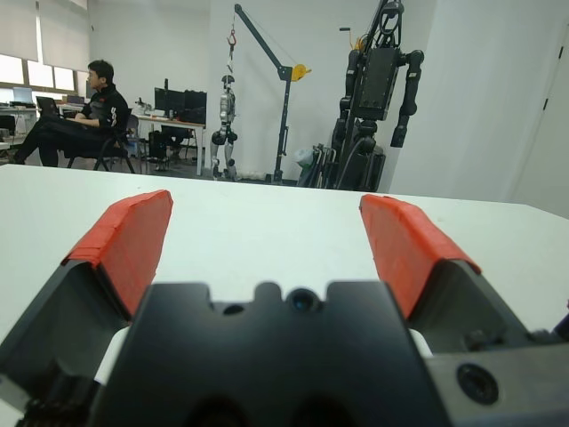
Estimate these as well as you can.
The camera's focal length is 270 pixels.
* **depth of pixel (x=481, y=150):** 251 cm.
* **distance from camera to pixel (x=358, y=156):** 187 cm.
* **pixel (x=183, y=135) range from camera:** 313 cm.
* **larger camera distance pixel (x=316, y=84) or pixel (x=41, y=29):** Pixel (x=41, y=29).
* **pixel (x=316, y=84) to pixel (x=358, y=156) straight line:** 131 cm.
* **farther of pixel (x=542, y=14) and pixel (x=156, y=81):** Pixel (x=156, y=81).
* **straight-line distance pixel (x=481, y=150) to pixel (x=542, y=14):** 123 cm.
